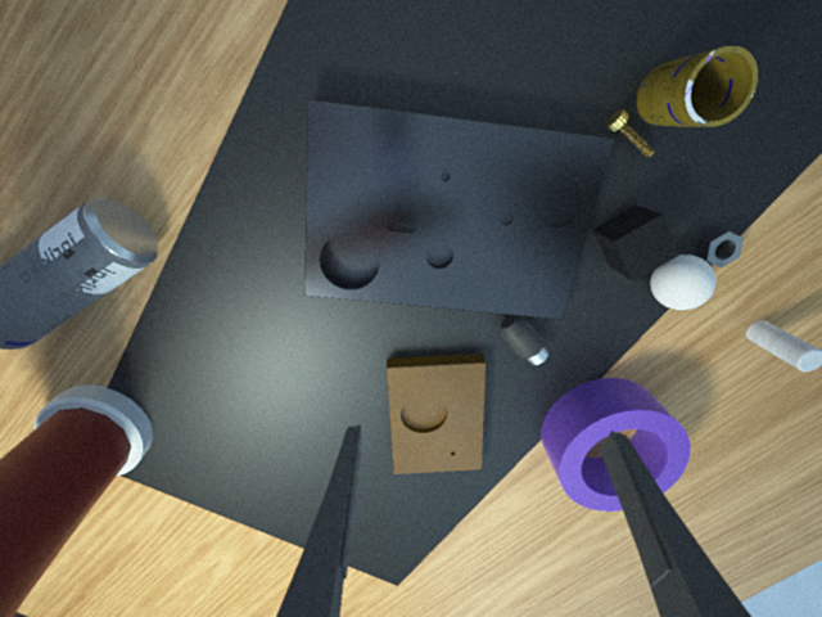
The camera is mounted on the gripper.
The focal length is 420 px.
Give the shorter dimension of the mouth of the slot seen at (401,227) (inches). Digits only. 0.3
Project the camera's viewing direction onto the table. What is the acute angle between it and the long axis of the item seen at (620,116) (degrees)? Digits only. 48
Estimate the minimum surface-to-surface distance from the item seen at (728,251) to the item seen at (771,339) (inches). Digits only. 3.1
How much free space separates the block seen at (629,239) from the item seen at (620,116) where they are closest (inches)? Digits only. 1.4
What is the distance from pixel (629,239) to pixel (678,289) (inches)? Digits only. 2.3
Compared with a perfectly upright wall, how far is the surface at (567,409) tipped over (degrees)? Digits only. 0
